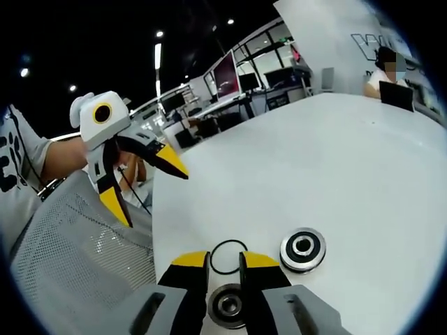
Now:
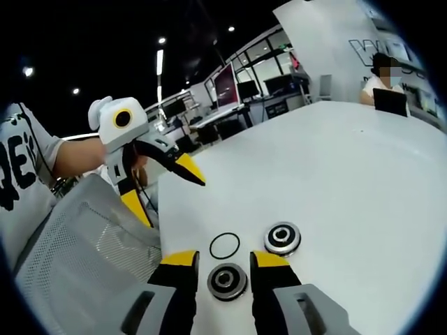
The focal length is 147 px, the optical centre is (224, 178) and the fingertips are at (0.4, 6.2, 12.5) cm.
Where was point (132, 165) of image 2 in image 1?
[115, 162]
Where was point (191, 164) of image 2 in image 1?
[174, 156]
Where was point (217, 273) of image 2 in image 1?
[220, 297]
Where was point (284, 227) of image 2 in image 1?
[306, 235]
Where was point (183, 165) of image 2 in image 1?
[164, 158]
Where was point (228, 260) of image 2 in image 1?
[234, 278]
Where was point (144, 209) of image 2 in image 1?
[122, 207]
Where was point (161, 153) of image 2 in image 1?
[143, 147]
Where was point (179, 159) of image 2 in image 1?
[160, 152]
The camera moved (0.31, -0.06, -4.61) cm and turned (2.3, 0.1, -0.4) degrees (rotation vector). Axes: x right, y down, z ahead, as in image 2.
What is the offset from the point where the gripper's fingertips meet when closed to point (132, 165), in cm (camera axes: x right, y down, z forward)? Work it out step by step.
Same point in image 1: (115, 162)
Lens distortion: too large to triangulate
Depth ≈ 21.6 cm
Right of the camera ≈ -15.8 cm
Down from the camera ≈ -2.1 cm
From the fingertips = (right, down, depth) - fingertips = (-15.8, -2.1, 21.6) - (0.4, 6.2, 12.5) = (-16.2, -8.3, 9.1) cm
Between the fingers? no
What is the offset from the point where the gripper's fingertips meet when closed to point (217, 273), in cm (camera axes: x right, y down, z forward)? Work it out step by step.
Same point in image 1: (220, 297)
Lens distortion: too large to triangulate
Depth ≈ 13.6 cm
Right of the camera ≈ -0.8 cm
Down from the camera ≈ 10.3 cm
From the fingertips = (right, down, depth) - fingertips = (-0.8, 10.3, 13.6) - (0.4, 6.2, 12.5) = (-1.2, 4.1, 1.1) cm
Between the fingers? no
